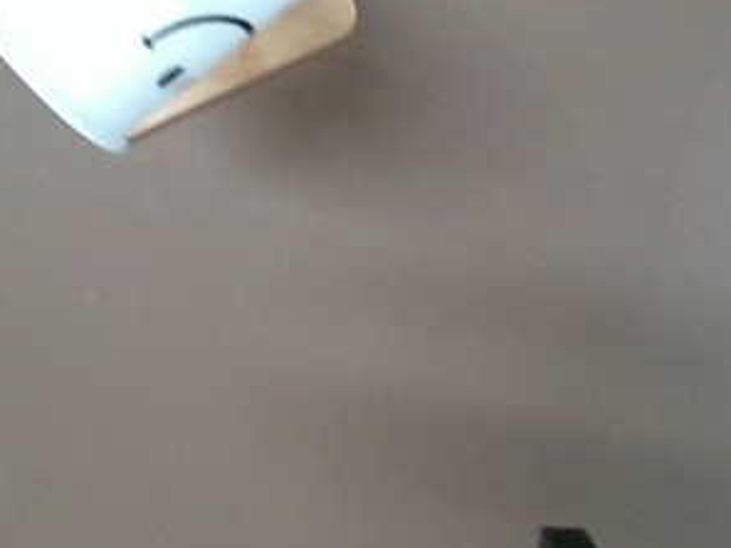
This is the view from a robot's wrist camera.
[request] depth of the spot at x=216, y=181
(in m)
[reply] ~0.542 metres
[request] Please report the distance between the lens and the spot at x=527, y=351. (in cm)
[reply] ~55.6 centimetres
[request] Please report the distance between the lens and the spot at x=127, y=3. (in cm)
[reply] ~25.2 centimetres
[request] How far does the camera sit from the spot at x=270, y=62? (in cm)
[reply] ~52.8 centimetres
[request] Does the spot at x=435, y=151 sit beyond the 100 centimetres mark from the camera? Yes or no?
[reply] No
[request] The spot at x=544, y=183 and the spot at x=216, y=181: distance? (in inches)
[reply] ~7.3 inches
